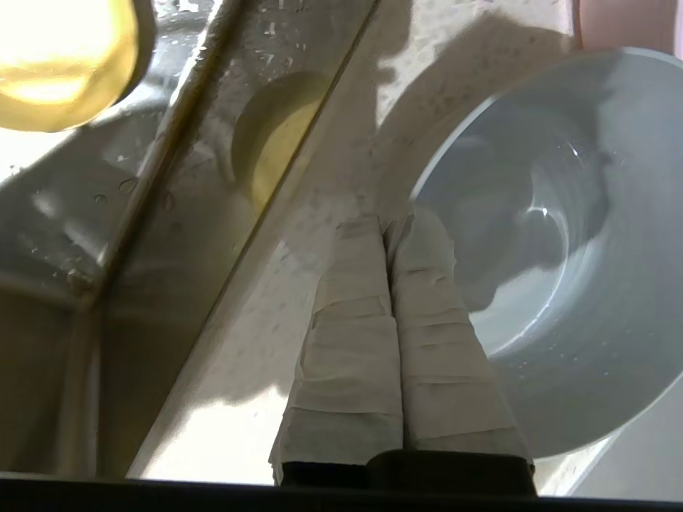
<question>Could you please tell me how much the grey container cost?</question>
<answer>Sorry, the photo can't show that.</answer>
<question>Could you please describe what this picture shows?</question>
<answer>A gripper with two fingers wrapped in pale tape is over a speckled counter, between a wet metal sink with a yellow round object above it and a large pale grey round container.</answer>
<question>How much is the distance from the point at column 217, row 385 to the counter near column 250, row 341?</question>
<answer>22mm</answer>
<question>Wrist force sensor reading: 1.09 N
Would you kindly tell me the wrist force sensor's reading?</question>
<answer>1.09 N</answer>
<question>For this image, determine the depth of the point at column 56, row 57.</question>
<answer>281mm</answer>
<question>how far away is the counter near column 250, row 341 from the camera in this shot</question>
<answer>179mm</answer>
